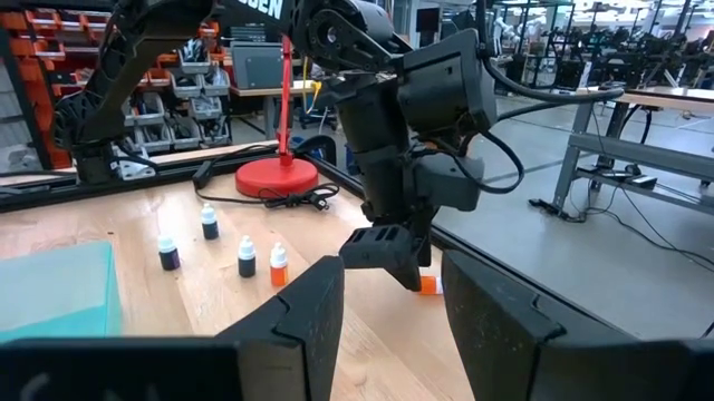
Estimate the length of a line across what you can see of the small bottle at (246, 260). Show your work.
Actual size ≈ 4.7 cm
Edge pixels: (246, 235), (246, 276)
Size in the image = 276 - 235 = 41 px
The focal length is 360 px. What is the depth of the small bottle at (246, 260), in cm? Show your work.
Distance = focal length * actual size / size in the image = 360 * 4.7 / 41 = 41.3 cm
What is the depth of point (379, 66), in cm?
27.6
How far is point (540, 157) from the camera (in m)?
3.50
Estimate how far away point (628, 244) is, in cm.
210.2
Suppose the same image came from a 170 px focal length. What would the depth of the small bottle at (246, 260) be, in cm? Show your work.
Distance = focal length * actual size / size in the image = 170 * 4.7 / 41 = 19.5 cm
